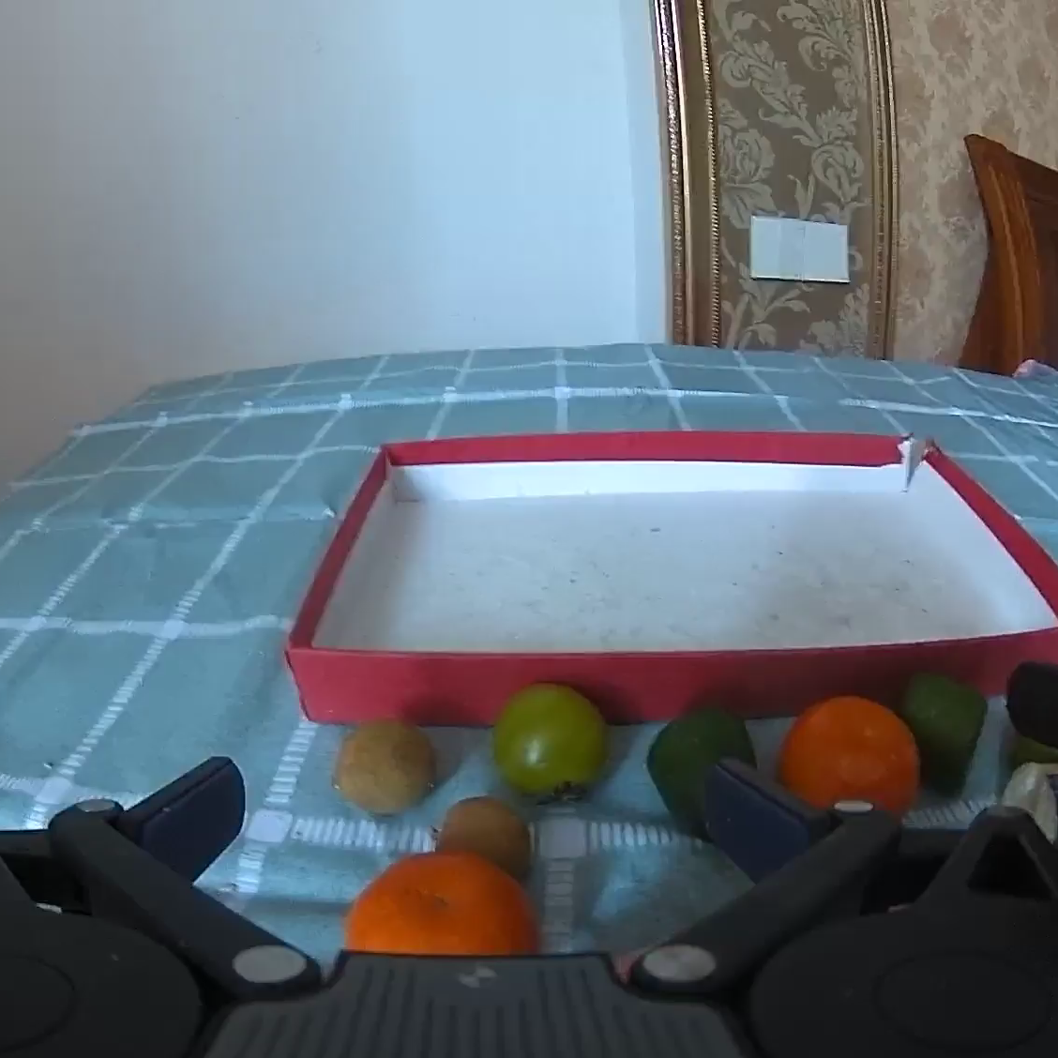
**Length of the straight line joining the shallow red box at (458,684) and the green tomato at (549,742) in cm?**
About 3.8 centimetres apart.

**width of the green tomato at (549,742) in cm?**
Something like 3.5 centimetres.

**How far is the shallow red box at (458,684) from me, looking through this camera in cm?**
22.0 centimetres.

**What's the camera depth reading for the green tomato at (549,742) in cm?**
It's about 19.7 centimetres away.

